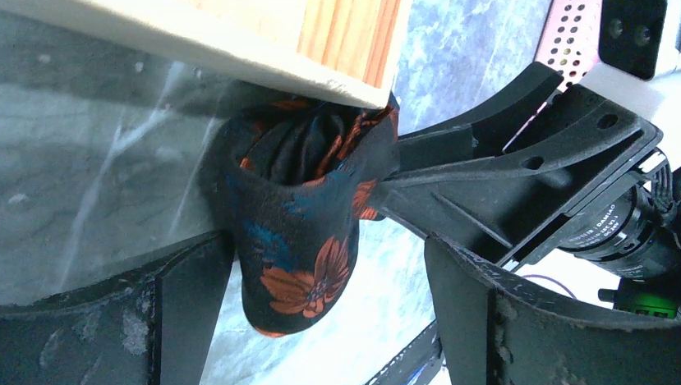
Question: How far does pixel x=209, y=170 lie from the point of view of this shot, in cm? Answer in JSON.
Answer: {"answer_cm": 13.7}

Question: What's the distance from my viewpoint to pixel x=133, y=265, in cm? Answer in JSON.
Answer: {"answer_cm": 12.3}

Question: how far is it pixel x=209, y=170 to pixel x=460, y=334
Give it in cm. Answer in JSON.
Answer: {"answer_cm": 10.5}

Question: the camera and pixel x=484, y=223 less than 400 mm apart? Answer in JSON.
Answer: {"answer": true}

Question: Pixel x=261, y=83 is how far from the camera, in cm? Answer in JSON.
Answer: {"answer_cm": 13.1}

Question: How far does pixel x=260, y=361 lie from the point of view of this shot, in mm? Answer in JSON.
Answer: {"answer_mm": 195}

